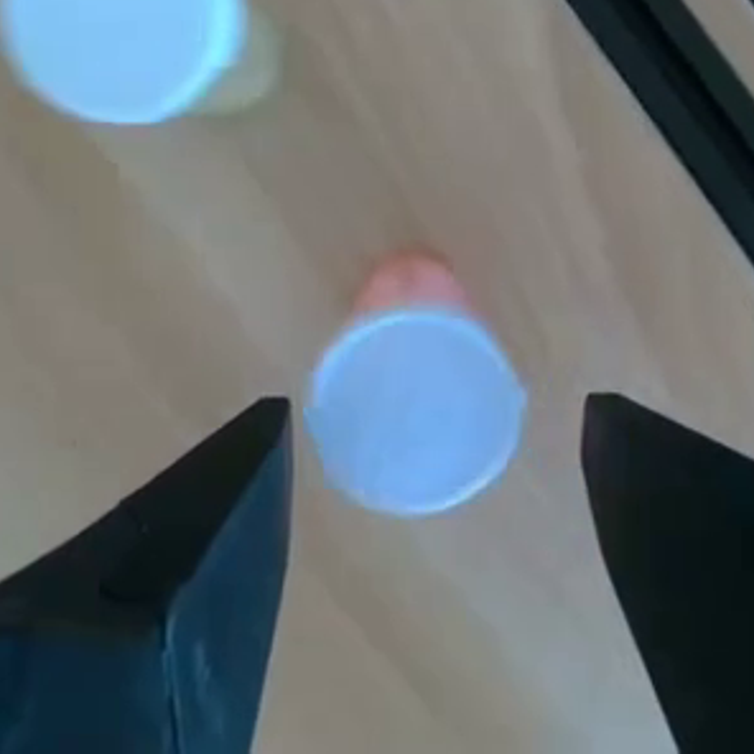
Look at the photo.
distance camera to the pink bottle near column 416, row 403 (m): 0.101
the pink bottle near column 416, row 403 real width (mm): 27
